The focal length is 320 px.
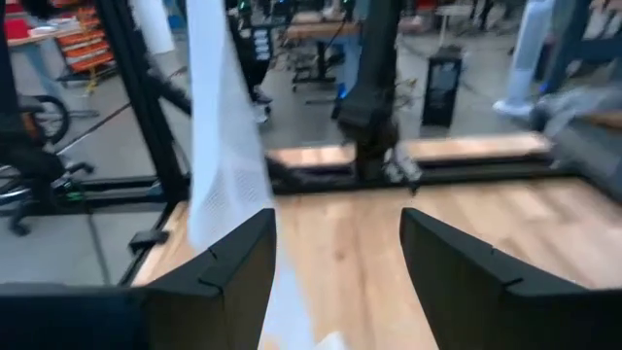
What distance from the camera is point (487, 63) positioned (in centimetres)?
365.0

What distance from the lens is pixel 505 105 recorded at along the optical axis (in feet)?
8.338

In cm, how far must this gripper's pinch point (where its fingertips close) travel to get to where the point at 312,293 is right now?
31.0

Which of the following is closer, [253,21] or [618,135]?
[618,135]

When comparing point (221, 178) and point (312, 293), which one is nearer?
point (221, 178)

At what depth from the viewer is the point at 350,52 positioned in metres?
1.862

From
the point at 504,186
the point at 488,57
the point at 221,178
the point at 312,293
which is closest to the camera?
the point at 221,178

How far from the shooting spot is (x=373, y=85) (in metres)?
0.484

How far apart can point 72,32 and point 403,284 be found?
3703 mm

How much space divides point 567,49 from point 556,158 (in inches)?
51.55

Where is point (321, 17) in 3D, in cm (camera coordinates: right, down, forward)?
(6.8, -94.1, 190.1)

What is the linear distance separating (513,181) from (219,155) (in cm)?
58.2

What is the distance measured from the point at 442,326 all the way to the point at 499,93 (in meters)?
3.317

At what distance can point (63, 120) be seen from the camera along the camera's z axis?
248.9 cm

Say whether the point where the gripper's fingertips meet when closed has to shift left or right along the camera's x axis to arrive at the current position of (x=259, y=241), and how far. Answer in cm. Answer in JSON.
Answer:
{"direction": "left", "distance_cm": 2.3}

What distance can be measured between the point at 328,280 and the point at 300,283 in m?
0.035

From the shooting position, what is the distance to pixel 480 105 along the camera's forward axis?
8.731 feet

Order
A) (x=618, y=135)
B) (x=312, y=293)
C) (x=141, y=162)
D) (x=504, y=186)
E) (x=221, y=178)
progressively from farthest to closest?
(x=141, y=162)
(x=618, y=135)
(x=504, y=186)
(x=312, y=293)
(x=221, y=178)

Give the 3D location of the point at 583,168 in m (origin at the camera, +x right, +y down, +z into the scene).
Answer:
(0.481, -0.006, 0.548)

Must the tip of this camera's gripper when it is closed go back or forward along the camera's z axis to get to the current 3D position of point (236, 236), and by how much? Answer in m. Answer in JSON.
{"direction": "back", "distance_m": 0.029}

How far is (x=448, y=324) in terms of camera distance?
77 mm

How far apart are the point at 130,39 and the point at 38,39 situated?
301.8 cm

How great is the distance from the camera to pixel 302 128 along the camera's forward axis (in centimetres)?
245.8

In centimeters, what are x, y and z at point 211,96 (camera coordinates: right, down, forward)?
(-4.3, -3.3, 13.9)

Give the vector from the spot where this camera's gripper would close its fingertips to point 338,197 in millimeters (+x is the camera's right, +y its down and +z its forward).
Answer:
(40, 26, 447)

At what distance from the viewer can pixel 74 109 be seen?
298.1 centimetres

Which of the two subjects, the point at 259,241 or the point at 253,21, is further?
the point at 253,21
